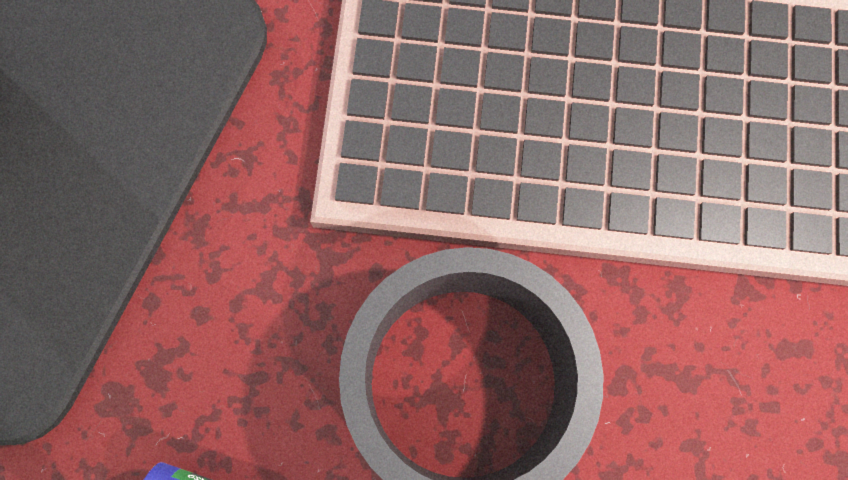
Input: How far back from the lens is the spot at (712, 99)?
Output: about 34.0 cm
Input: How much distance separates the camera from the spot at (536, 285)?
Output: about 29.0 cm
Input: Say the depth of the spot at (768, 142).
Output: about 33.6 cm
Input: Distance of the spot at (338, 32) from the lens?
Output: about 34.9 cm
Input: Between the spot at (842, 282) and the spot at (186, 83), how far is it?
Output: about 29.3 cm
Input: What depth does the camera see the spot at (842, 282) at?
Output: about 33.3 cm
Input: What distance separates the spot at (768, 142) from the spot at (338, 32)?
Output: about 19.1 cm
